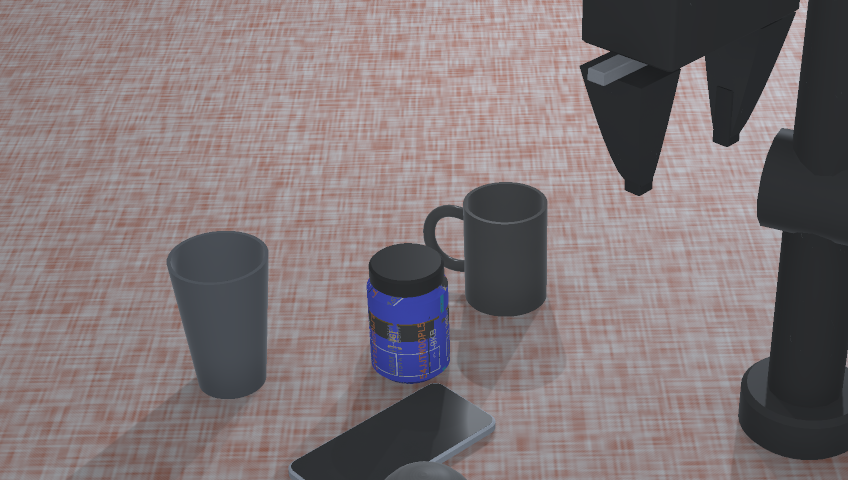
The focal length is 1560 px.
[request] what depth is the cup at [223, 309] at
(in cm) Reply in plain English.
[reply] The camera is 112.1 cm from the cup at [223, 309].
[request] Quick check: how far is the jar at [408, 313] from the cup at [223, 309]? (in cm) Reply in plain English.
[reply] I'd say 13.5 cm.
[request] Work out which of the surface at [404, 241] and the jar at [408, 313] is closer to the camera. Reply in plain English.
[reply] The jar at [408, 313], by the look of it.
[request] Compute the norm of the vector from the surface at [789, 94] to the phone at [398, 438]. (in cm) Reply in plain English.
[reply] My estimate is 67.1 cm.
[request] Depth of the phone at [398, 438] from the viewer? (in cm) Reply in plain English.
[reply] About 111.3 cm from the camera.
[request] How far is the mug at [499, 248] from me, looking through this camera? (in cm) Reply in plain English.
[reply] Depth: 122.1 cm.
[request] How far from the mug at [499, 248] is the surface at [845, 289]? (in cm) Reply in plain English.
[reply] 28.9 cm
[request] In this picture, how far from the camera is the surface at [397, 437]? (in cm) Reply in plain English.
[reply] 111.4 cm from the camera.
